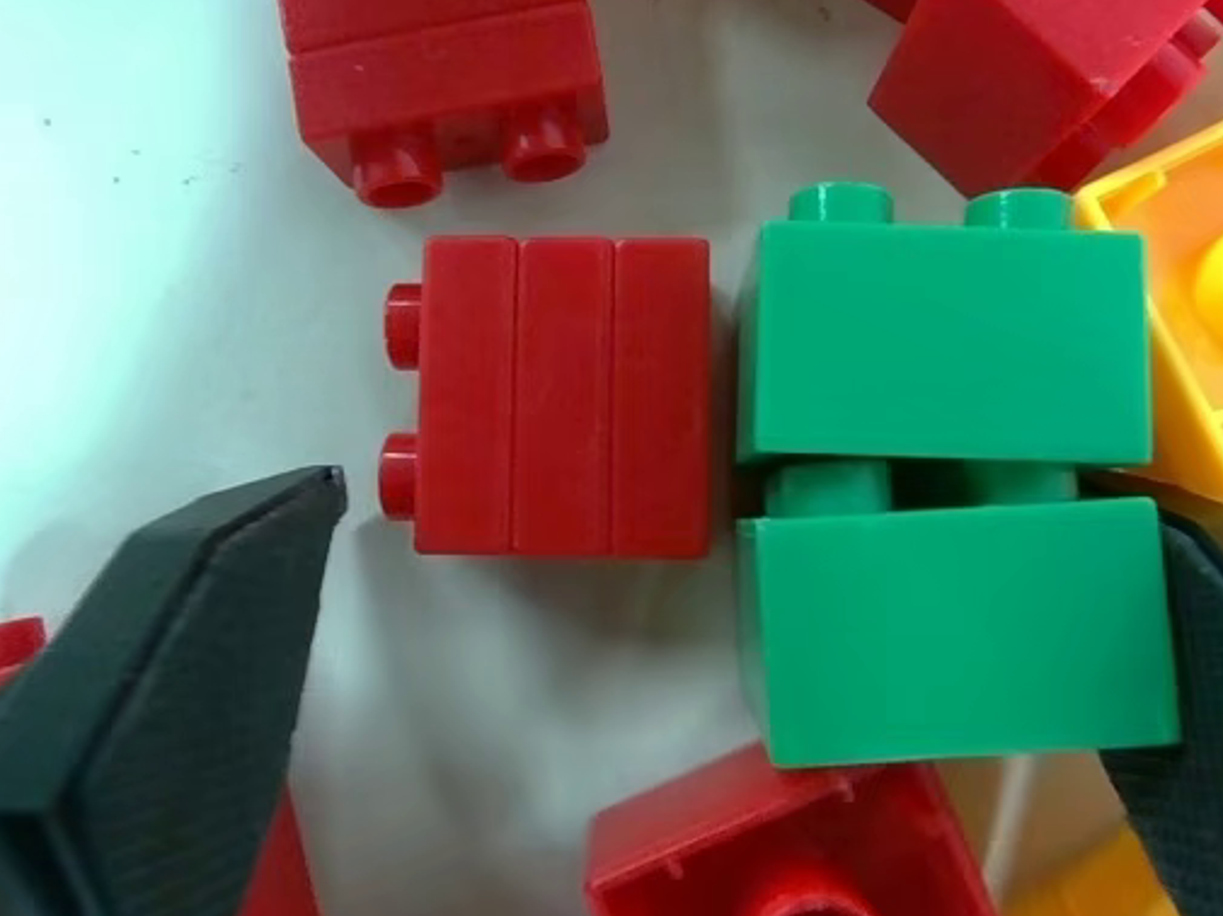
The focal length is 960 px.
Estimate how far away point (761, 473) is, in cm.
9.4
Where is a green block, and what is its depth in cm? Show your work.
Position in the image: (962, 631)
Opposite edges: (949, 511), (963, 755)
Size in pixels = sqrt((963 - 949)**2 + (755 - 511)**2) = 244 px
True size ~ 1.9 cm
Depth = focal length * true size / size in pixels = 960 * 1.9 / 244 = 7.5 cm
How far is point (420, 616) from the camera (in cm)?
10.7
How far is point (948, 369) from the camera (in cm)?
7.8
